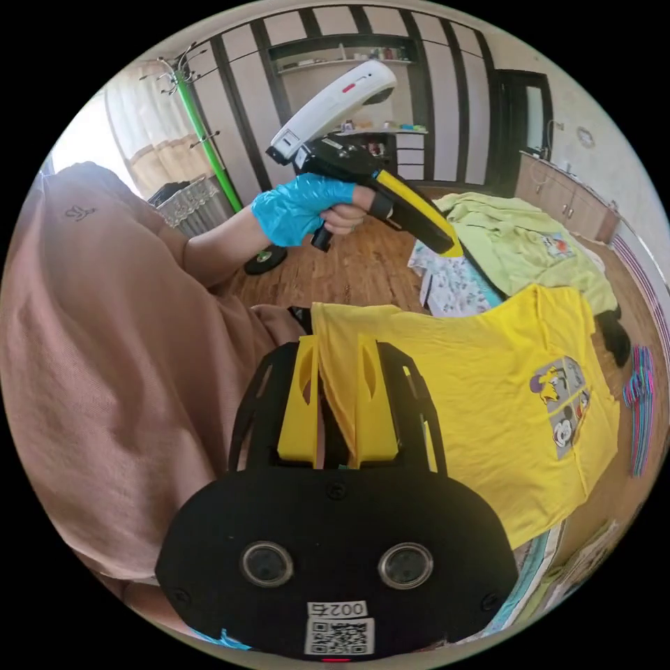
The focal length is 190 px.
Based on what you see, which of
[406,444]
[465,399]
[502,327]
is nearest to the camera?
[406,444]

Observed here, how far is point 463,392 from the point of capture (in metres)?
0.317

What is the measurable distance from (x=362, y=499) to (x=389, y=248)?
6.799ft

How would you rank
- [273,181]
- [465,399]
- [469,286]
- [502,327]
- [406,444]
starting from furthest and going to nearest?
[273,181]
[469,286]
[502,327]
[465,399]
[406,444]

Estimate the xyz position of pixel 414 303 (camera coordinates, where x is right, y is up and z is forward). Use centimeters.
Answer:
(60.1, 26.3, 142.8)

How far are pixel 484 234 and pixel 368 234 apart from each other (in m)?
1.624

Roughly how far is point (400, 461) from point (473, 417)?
353 millimetres

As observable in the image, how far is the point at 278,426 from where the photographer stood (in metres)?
0.067

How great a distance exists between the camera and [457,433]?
0.286 meters

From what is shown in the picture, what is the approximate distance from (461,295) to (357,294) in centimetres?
96.3

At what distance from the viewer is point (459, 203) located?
0.651 meters

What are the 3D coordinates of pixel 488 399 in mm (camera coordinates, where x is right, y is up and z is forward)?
(308, -125, 314)

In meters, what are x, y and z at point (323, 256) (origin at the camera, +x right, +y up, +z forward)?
(-0.143, 0.842, 1.916)

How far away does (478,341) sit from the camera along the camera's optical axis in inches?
14.80

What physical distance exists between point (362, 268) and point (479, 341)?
1.501m

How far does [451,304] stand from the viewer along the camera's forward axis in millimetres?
817

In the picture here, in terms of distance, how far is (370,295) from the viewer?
1.550 metres

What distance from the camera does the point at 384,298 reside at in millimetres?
1508

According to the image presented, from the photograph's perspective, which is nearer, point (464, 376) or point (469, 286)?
point (464, 376)

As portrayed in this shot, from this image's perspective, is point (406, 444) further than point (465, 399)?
No

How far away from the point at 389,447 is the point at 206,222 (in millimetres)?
2179

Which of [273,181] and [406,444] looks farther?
[273,181]

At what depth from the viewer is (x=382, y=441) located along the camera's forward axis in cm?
6.3
